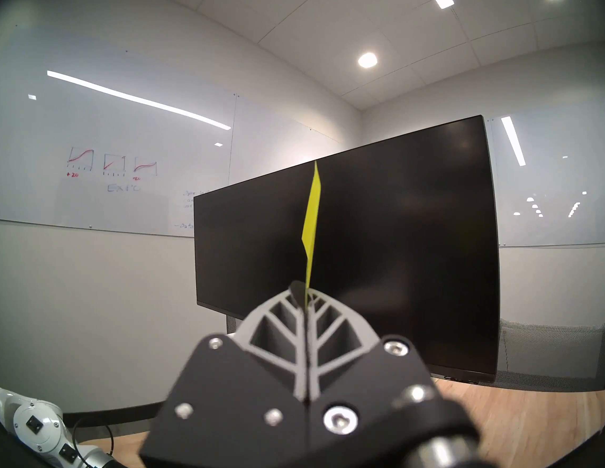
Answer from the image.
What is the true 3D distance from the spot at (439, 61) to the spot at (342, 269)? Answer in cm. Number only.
287.3

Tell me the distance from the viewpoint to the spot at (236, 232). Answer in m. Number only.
0.676

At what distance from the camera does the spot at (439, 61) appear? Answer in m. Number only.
2.275

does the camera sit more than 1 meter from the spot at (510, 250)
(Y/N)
Y

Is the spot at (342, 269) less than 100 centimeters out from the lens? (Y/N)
Y

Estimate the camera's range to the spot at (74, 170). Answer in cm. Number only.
128.7

